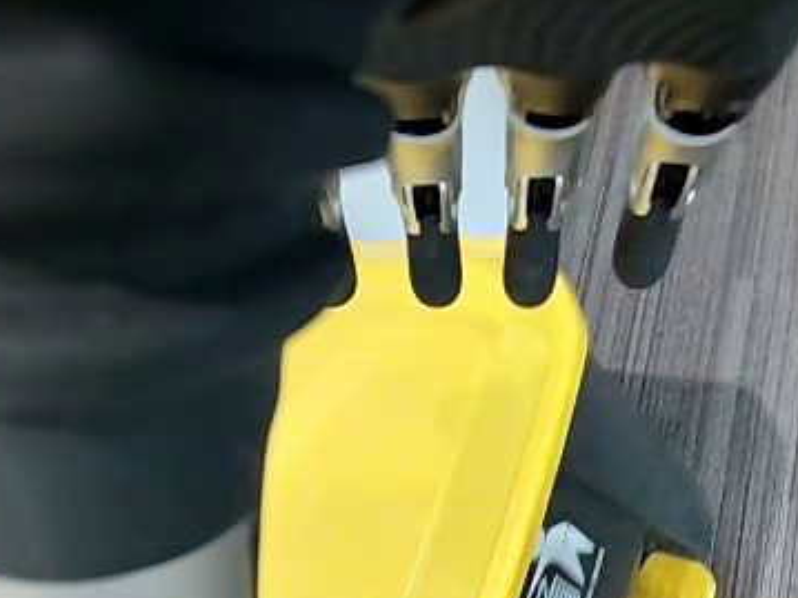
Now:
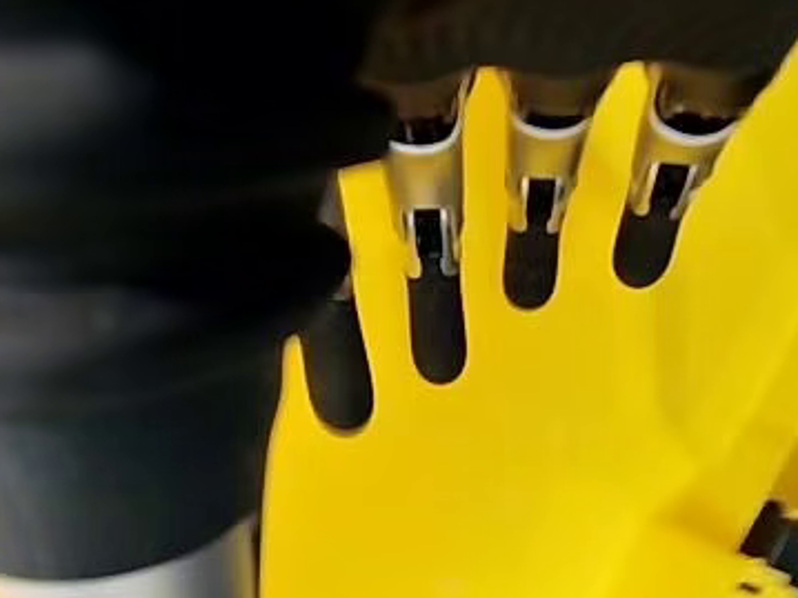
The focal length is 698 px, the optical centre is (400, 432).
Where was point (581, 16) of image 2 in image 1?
on the gripper
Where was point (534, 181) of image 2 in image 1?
on the gripper
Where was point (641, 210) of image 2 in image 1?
on the gripper
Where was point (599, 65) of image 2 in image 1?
on the gripper
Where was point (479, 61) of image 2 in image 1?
on the gripper
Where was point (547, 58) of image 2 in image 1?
on the gripper
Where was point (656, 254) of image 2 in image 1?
on the gripper
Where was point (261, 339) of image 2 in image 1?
on the gripper
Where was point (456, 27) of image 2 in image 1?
on the gripper
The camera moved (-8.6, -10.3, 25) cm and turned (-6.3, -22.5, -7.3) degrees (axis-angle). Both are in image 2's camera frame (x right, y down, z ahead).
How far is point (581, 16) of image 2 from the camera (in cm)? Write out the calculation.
In image 1: it moves with the camera, so can't triangulate
Estimated depth ~ 7.5 cm
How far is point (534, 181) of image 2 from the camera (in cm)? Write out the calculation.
In image 1: it moves with the camera, so can't triangulate
Estimated depth ~ 15.1 cm
